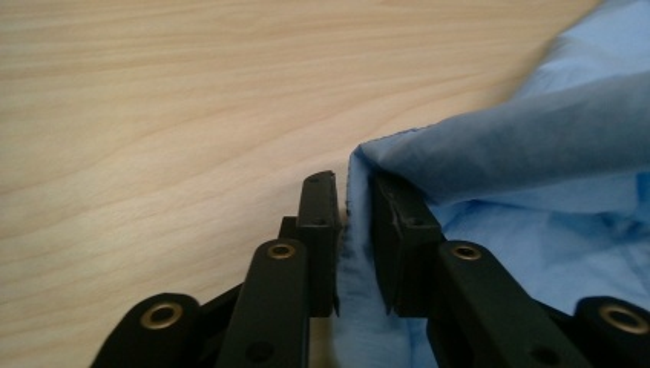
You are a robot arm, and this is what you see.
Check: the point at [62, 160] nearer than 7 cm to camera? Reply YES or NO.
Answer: NO
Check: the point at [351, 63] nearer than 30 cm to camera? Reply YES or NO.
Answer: YES
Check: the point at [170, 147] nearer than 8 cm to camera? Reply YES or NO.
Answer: NO
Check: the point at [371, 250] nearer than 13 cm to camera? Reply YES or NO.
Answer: YES
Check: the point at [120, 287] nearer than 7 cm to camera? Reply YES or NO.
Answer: NO
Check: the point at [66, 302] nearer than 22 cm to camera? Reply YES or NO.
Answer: YES
